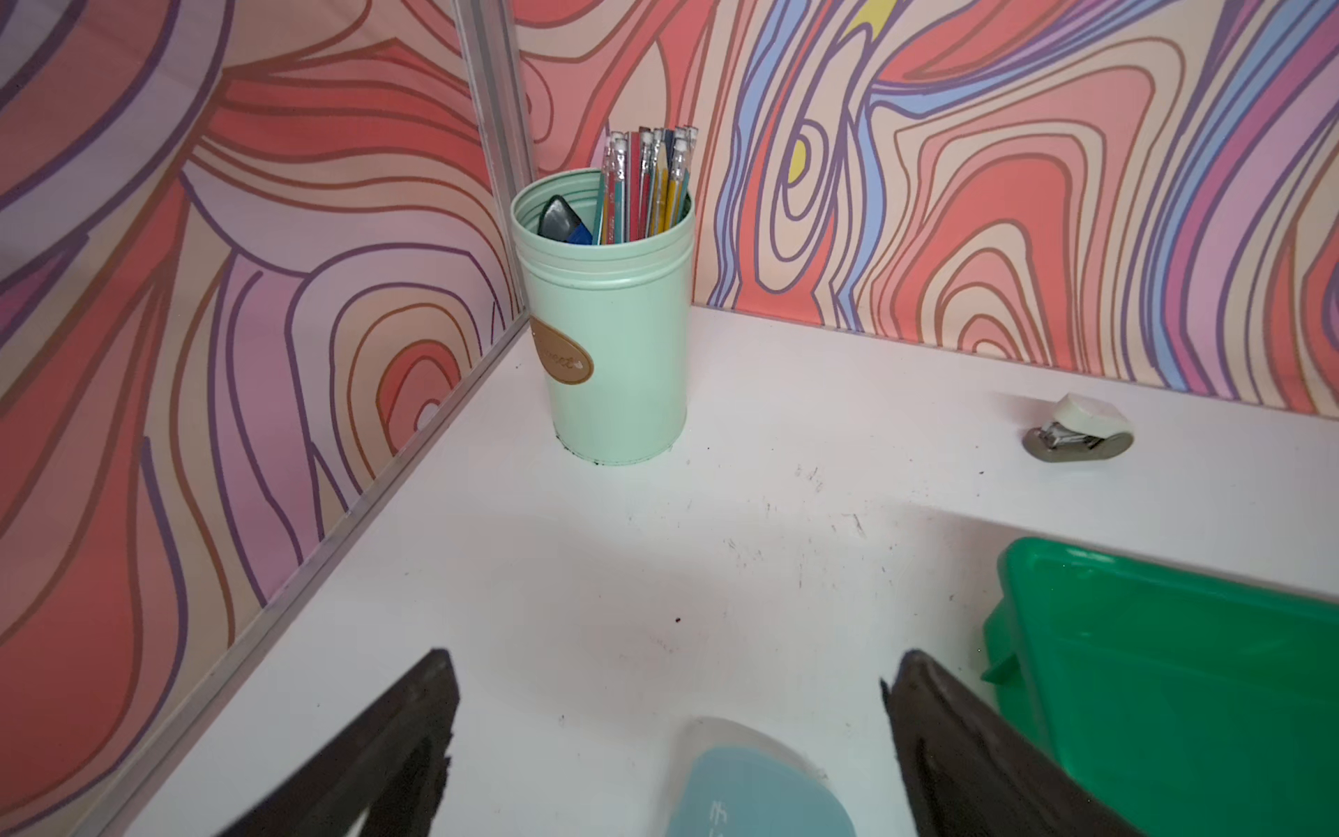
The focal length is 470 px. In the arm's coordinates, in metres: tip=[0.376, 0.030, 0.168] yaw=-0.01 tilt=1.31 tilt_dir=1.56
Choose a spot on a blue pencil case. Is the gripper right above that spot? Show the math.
Blue pencil case: pixel (752, 791)
Going straight down, the gripper lands at: (663, 833)
Offset right in the image ≈ 0.038 m
Offset up in the image ≈ 0.011 m
Image right, in the arm's axes = (cos(yaw), sin(yaw)) = (cos(-0.01), sin(-0.01)) = (1.000, -0.010)
Image up, in the arm's axes = (-sin(yaw), cos(yaw)) = (0.010, 1.000)
Move = offset right × image right + offset up × image up = 0.038 × (1.000, -0.010) + 0.011 × (0.010, 1.000) = (0.038, 0.011) m
Goal = tip + move = (0.376, 0.030) + (0.038, 0.011) = (0.414, 0.041) m
Distance to move = √(0.038² + 0.011²) = 0.040 m
Lined up (within 0.02 m)? 0.040 ≥ 0.02, so no
